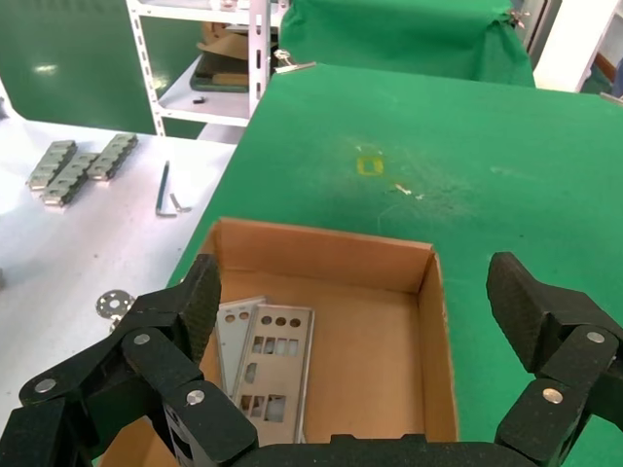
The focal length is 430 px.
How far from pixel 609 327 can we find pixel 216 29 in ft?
6.436

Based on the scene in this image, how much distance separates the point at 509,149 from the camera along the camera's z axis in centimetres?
55.0

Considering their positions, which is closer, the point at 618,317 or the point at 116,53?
the point at 618,317

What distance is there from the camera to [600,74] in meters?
2.923

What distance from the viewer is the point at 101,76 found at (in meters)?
2.063

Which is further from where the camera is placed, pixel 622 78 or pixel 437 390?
pixel 622 78

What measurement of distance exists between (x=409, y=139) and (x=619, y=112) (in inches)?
14.80

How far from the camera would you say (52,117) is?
1.934 metres

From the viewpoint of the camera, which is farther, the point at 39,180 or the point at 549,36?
the point at 549,36

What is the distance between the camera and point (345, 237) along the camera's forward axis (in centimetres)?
33.7

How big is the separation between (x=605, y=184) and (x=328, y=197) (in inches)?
13.45

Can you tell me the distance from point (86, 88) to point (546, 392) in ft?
7.680

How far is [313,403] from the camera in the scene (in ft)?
0.943

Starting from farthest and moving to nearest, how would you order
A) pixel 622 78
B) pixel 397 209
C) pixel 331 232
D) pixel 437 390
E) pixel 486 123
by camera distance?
1. pixel 622 78
2. pixel 486 123
3. pixel 397 209
4. pixel 331 232
5. pixel 437 390

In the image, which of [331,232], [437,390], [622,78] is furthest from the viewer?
[622,78]

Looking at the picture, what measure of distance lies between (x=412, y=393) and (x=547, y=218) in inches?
10.71

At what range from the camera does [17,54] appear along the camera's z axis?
1.905 metres

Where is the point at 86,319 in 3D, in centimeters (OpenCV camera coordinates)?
(-24.1, 9.3, 45.7)

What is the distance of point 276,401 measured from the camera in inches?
10.91

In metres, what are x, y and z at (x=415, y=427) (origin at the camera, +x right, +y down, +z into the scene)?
(0.069, 0.130, 0.278)

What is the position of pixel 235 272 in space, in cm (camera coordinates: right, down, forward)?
(-6.6, 3.4, 36.9)

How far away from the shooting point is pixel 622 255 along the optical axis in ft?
1.350

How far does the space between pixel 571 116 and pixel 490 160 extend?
0.220 meters
